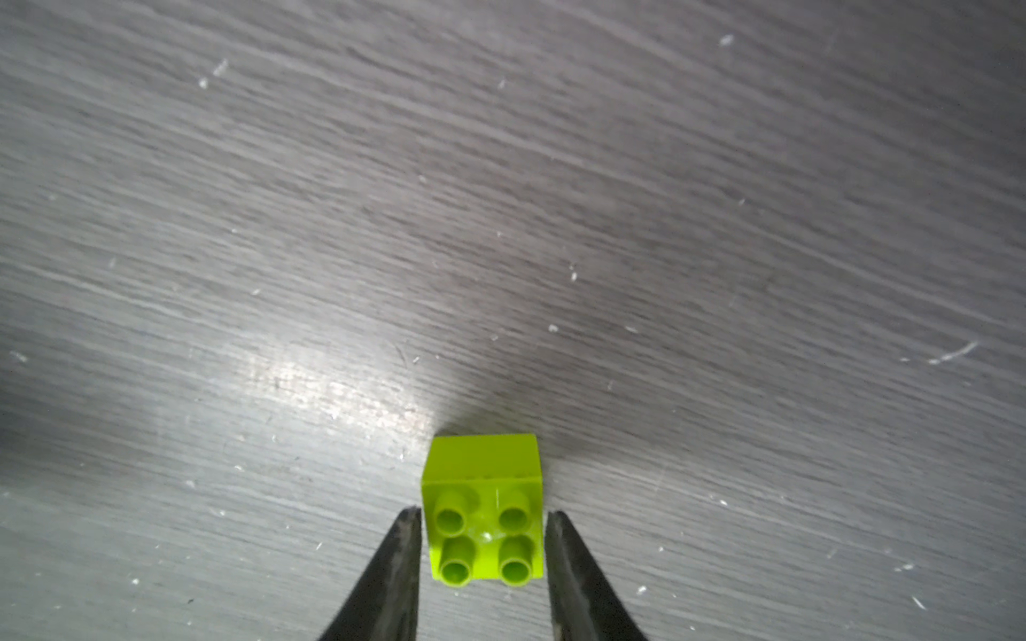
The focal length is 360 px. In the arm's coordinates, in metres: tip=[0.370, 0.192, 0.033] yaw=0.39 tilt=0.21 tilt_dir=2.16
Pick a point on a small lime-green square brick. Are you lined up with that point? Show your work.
Small lime-green square brick: at (482, 473)
Where the gripper would land: (518, 530)
Error right in the image ≈ -0.010 m
Error up in the image ≈ 0.014 m
Image right, in the arm's axes = (cos(yaw), sin(yaw)) = (cos(0.39), sin(0.39)) = (0.925, 0.380)
Image up, in the arm's axes = (-sin(yaw), cos(yaw)) = (-0.380, 0.925)
Move = error right * image right + error up * image up = -0.010 * (0.925, 0.380) + 0.014 * (-0.380, 0.925) = (-0.015, 0.009) m
Goal = tip + move = (0.370, 0.192) + (-0.015, 0.009) = (0.355, 0.201) m
Length of the move = sqrt((-0.015)^2 + 0.009^2) = 0.017 m
Lined up (within 0.02 m)? 0.017 < 0.02, so yes
